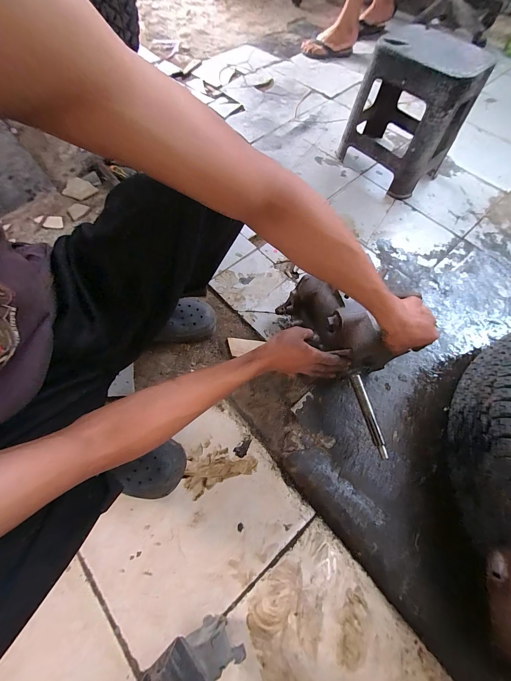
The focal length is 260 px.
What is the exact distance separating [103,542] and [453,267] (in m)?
1.10

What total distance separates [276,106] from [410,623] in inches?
64.91

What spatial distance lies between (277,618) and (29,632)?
1.417 feet

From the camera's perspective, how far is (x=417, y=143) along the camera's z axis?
75.0 cm

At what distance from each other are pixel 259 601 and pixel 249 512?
0.14m

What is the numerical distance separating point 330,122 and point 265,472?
4.158 feet

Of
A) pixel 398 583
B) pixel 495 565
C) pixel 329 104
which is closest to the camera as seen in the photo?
pixel 495 565

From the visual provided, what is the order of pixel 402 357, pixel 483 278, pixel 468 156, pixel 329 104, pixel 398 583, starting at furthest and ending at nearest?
1. pixel 329 104
2. pixel 468 156
3. pixel 483 278
4. pixel 402 357
5. pixel 398 583

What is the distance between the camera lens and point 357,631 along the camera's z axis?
0.46 meters

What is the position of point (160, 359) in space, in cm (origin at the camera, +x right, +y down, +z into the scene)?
(-24.2, 4.8, 65.9)

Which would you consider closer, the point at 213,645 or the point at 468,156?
the point at 213,645

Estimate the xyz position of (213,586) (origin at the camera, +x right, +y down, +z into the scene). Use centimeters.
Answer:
(-7.8, 45.9, 48.3)

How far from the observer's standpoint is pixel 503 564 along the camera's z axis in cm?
38.6

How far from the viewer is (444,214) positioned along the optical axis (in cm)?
85.0

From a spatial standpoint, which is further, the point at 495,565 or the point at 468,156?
the point at 468,156

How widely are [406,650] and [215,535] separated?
0.38 m

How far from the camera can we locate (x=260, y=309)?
701mm

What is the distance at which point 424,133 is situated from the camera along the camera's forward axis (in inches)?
28.60

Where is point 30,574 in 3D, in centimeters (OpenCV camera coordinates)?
(-23.6, 24.6, 27.2)

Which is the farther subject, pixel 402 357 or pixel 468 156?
pixel 468 156

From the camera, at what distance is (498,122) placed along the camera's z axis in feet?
3.42

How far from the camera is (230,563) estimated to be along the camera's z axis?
1.638ft

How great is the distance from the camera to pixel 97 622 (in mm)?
464
